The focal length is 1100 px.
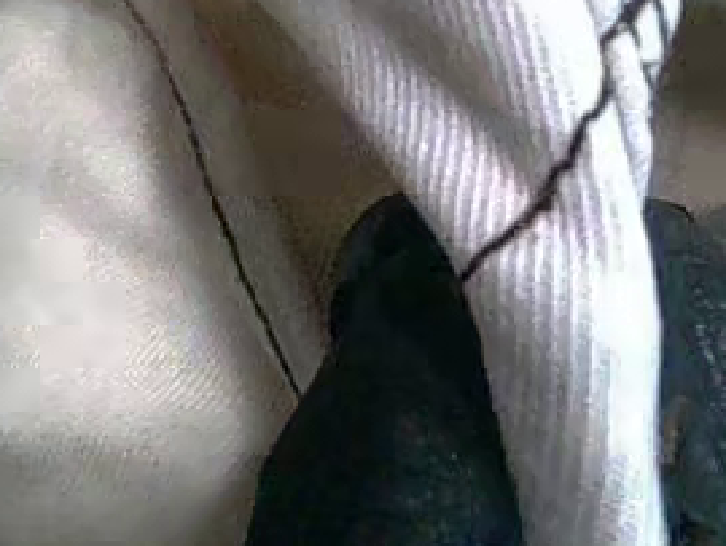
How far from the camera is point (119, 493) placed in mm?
102

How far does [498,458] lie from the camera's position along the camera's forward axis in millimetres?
60

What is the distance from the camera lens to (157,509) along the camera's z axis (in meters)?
0.101

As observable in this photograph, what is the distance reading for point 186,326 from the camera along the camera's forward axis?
10.6 centimetres

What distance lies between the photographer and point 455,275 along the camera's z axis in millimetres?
64

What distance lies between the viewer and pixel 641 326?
0.192ft

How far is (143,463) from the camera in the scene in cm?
10.2

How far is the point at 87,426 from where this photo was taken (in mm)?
104

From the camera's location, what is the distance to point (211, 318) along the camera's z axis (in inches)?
4.16
